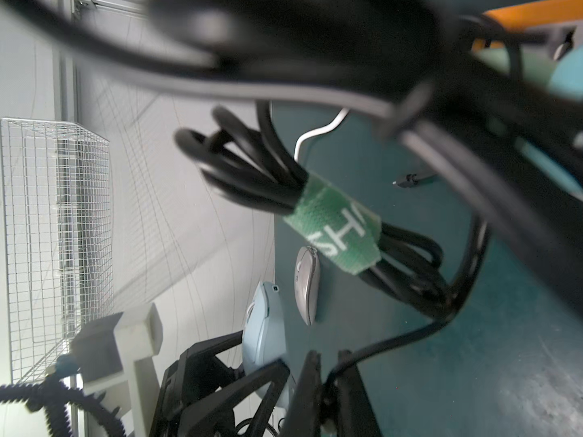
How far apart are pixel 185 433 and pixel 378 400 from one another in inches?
6.30

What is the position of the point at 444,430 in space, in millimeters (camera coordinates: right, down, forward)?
(103, 133, 174)

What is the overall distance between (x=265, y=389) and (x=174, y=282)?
0.500 meters

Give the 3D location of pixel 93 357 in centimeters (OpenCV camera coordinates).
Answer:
(-13.2, 8.7, 20.4)

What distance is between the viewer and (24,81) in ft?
1.856

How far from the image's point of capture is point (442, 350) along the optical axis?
0.577 feet

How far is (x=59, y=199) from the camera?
0.577 metres

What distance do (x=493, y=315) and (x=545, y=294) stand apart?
3.0cm

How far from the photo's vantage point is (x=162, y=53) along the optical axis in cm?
5.8

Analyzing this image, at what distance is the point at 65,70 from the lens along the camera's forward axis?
571mm

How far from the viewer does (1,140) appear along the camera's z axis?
1.843 ft

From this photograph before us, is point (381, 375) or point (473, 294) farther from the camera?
point (381, 375)

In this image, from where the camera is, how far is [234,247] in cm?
68.6

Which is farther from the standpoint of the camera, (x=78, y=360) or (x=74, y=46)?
(x=78, y=360)

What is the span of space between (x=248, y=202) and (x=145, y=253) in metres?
0.654

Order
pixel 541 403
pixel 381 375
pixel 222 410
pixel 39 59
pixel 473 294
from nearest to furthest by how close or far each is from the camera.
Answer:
pixel 541 403 → pixel 473 294 → pixel 222 410 → pixel 381 375 → pixel 39 59

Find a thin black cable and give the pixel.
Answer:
(391, 340)

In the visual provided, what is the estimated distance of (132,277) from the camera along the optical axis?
639 mm
